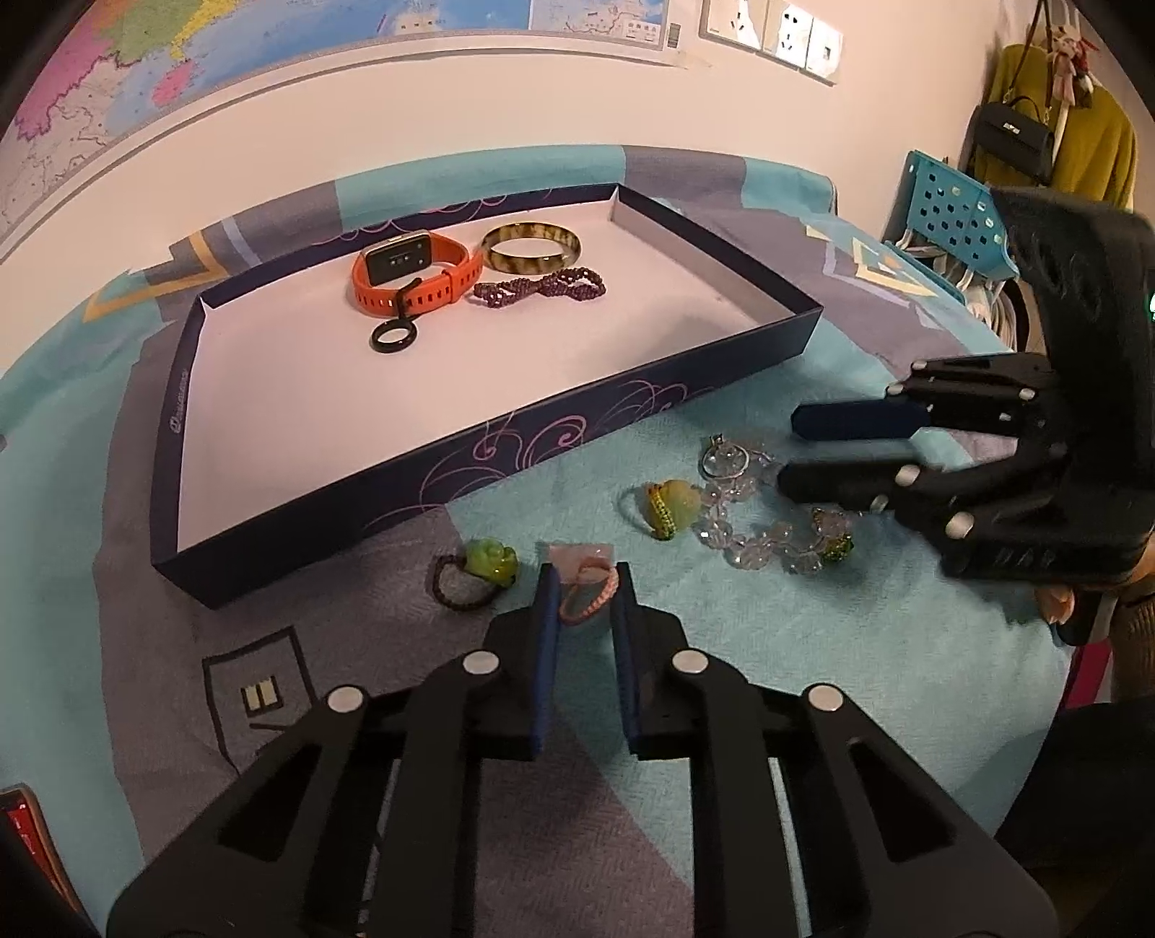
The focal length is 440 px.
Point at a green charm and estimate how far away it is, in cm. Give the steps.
Pixel: (491, 561)
Endpoints: (465, 549), (517, 572)
Size in the image = √((517 − 465)² + (572 − 549)²) = 57 px
Real size ≈ 1.7 cm
Distance from the camera = focal length × real size ÷ size in the image = 440 × 1.7 ÷ 57 = 13.1 cm
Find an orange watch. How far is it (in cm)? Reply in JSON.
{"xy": [403, 255], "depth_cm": 21.8}
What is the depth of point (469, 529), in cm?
13.8
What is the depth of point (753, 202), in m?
0.437
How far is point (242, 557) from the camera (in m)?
0.101
